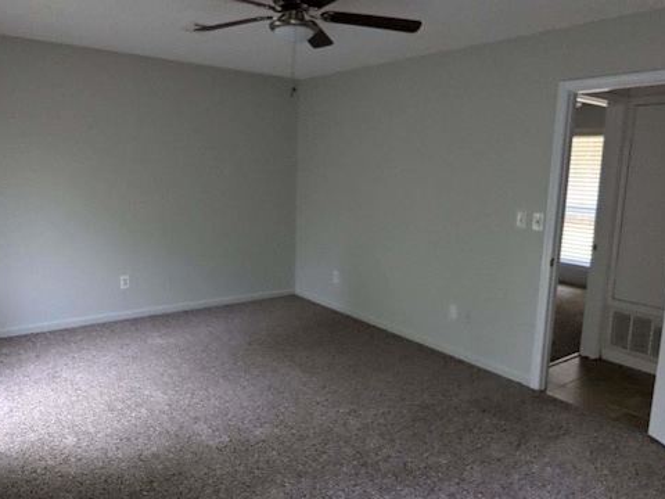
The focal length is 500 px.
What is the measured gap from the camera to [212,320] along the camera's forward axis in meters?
4.84

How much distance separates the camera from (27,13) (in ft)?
10.7

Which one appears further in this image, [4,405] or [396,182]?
[396,182]

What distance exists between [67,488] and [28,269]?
2554mm

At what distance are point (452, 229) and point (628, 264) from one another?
58.5 inches

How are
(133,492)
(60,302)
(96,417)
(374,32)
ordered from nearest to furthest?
(133,492) < (96,417) < (374,32) < (60,302)

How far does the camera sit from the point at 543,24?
312cm

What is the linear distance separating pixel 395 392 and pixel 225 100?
3338mm

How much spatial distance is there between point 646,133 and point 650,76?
1.30 meters

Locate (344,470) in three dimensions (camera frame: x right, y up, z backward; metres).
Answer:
(0.06, -1.09, -2.49)

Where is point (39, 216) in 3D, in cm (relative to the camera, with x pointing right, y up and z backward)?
(-246, 27, -426)

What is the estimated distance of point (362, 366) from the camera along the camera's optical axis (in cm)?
384

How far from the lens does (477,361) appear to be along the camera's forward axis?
392 cm

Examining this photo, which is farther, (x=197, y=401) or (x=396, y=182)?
(x=396, y=182)

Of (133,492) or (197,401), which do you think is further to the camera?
(197,401)

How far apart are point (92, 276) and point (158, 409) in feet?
6.65

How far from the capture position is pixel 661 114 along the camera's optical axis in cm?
380

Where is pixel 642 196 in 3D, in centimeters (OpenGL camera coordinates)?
(247, 43, -398)

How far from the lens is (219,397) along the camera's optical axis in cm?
326

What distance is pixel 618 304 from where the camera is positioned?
4131 millimetres

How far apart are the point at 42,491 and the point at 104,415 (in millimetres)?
719

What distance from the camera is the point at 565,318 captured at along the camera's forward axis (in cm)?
537

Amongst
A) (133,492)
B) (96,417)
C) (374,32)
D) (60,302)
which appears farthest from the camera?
(60,302)
